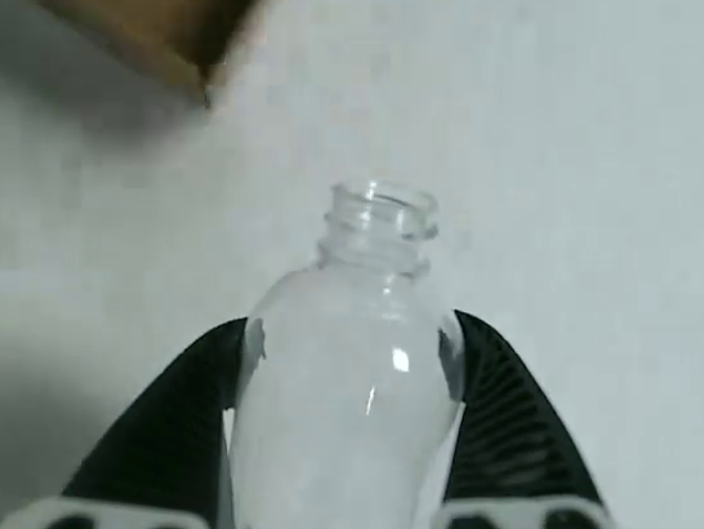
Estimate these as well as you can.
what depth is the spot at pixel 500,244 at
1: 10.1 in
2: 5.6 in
1

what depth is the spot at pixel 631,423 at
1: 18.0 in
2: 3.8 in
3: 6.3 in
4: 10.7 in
4

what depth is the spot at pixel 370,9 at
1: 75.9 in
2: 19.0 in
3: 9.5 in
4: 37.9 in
3

